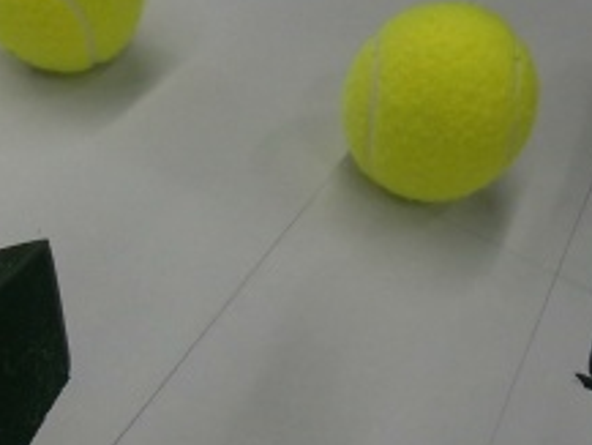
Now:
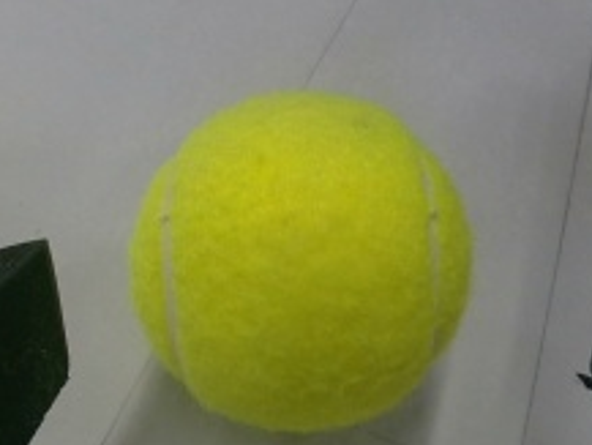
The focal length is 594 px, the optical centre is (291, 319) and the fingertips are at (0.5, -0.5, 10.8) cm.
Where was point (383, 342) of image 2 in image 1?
[482, 134]
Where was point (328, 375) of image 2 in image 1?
[446, 158]
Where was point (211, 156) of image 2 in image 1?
[404, 21]
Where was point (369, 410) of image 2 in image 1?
[468, 186]
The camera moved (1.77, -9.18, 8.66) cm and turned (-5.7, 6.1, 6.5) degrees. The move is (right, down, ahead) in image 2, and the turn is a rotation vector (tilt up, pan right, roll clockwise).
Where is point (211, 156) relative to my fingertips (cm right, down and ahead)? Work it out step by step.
Same point in image 1: (404, 21)
Lens distortion: small
Corrected for the turn = (404, 21) rotated by (5.7, -6.1, -6.5) degrees = (305, -61)
Disparity in y = -61 - 156 = -217 px
Pixels from centre = -61 - 319 = -380 px
Depth = (focal length × move down - pixels from centre × move ahead) / disparity = (594 × (-9.18) - (-380) × 8.66) / (-217) = (-5452.92 - (-3290.8)) / (-217) = -2162.12 / (-217) = 10.0 cm
Right of the camera = (x - centre x) × depth / focal length = (211 - 291) × 10.0 / 594 = -1.3 cm
Down from the camera = (y - centre y) × depth / focal length = (156 - 319) × 10.0 / 594 = -2.7 cm
From the fingertips = (right, down, depth) - fingertips = (-1.3, -2.7, 10.0) - (0.5, -0.5, 10.8) = (-1.8, -2.2, -0.8) cm
Between the fingers? no
